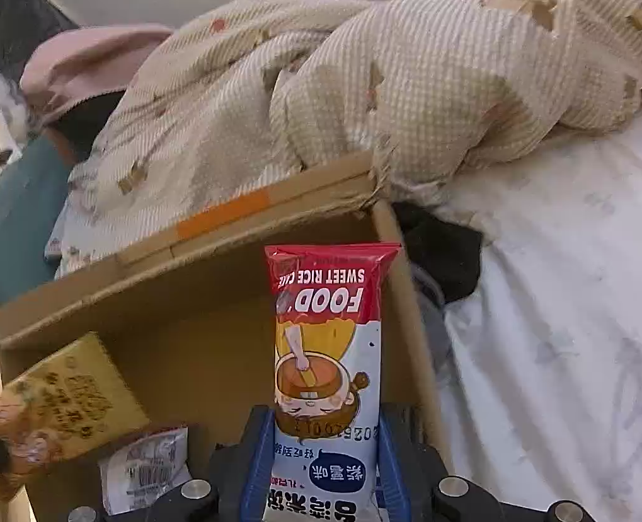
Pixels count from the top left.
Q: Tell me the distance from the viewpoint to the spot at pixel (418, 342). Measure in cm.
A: Approximately 13.3 cm
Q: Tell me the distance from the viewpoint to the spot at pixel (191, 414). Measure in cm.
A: Approximately 25.7 cm
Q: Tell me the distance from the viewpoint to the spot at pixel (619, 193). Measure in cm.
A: Approximately 26.6 cm
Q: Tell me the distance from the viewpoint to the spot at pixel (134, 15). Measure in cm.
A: Approximately 116.5 cm
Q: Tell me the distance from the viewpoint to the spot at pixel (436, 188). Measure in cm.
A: Approximately 33.8 cm
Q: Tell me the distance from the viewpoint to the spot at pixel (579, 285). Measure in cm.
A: Approximately 23.4 cm
